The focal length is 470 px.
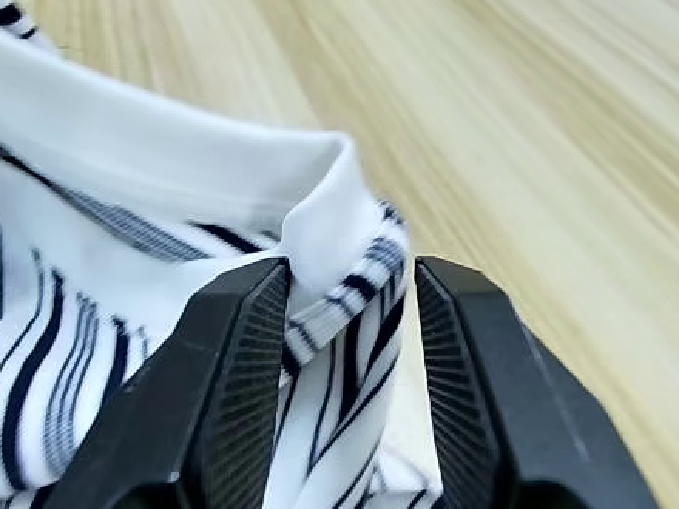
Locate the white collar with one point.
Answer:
(332,190)

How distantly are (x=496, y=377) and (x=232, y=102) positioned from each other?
0.239 meters

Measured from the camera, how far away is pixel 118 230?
0.128m

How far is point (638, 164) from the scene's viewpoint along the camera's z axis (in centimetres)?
27.5

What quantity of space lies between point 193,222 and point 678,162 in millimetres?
299

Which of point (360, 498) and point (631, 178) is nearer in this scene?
point (360, 498)

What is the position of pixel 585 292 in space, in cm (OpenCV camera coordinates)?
(10.9, 1.7, 20.3)

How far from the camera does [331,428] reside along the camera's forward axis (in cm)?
11.4

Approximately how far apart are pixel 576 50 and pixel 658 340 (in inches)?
10.85

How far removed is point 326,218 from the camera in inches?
3.80

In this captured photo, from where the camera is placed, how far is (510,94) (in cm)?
30.9

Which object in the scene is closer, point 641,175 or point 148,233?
point 148,233

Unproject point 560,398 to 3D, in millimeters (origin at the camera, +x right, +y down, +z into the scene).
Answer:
(29, 19, 60)

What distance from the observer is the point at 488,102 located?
0.300 m

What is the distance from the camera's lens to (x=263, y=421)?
0.076m

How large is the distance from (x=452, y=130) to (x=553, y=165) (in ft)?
0.199

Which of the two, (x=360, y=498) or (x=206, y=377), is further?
(x=360, y=498)

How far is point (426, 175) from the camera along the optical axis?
0.243 m
